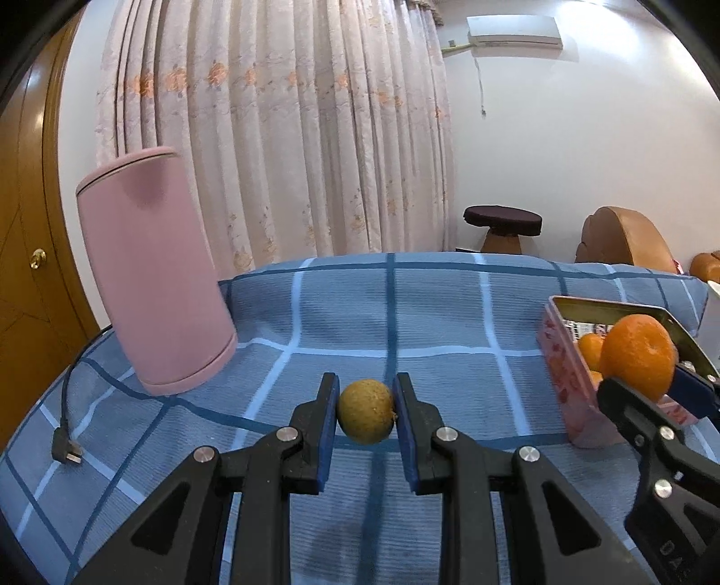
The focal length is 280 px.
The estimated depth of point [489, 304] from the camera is two hundred seventy-five millimetres.
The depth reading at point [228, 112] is six hundred seventy-five millimetres.
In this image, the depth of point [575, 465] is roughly one hundred twenty-five millimetres.
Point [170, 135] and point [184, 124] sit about fifty-six millimetres from each other.
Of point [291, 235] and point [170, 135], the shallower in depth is point [170, 135].
